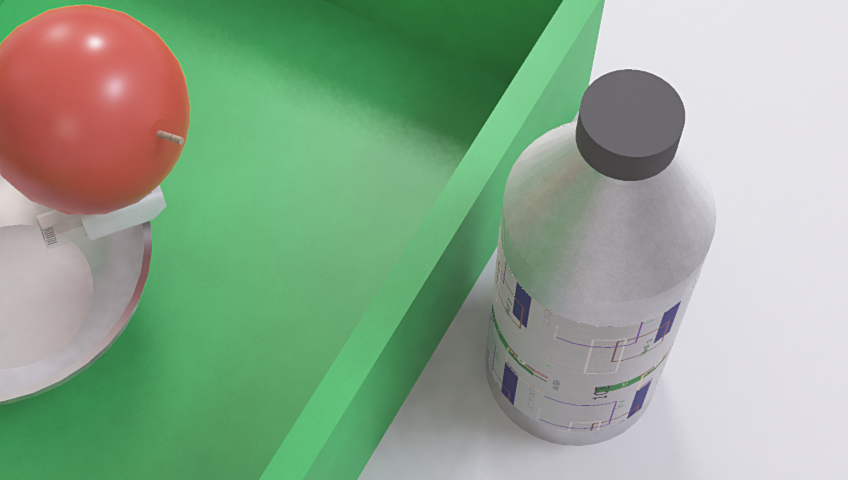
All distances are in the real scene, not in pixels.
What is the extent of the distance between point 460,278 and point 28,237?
0.176 metres

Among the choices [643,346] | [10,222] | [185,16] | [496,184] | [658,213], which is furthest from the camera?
[185,16]

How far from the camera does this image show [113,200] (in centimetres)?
50.1

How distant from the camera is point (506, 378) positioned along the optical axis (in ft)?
1.731

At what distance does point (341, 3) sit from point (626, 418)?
0.750ft

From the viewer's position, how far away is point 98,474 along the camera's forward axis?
0.537 m

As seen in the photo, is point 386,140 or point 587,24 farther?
point 386,140

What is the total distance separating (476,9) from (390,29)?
0.187ft

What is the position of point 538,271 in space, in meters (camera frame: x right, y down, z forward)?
(0.035, 0.010, 0.445)

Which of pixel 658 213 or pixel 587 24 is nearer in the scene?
pixel 658 213

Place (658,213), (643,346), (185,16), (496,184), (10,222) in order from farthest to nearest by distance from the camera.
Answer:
(185,16)
(10,222)
(496,184)
(643,346)
(658,213)

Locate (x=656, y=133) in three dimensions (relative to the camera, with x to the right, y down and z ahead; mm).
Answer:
(65, -30, 407)

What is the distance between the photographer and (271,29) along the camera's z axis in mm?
637

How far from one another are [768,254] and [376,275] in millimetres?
159

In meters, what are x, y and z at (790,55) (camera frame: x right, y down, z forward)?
(0.161, -0.081, 0.637)

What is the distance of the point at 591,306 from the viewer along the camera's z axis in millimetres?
445

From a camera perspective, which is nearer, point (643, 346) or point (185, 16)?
point (643, 346)

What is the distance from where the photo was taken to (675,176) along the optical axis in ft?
1.410

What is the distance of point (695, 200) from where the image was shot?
0.441 metres

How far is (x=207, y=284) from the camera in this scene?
1.889 feet

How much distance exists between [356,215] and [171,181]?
7.8cm

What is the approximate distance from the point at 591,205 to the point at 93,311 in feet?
0.746

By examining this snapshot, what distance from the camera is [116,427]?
1.791ft
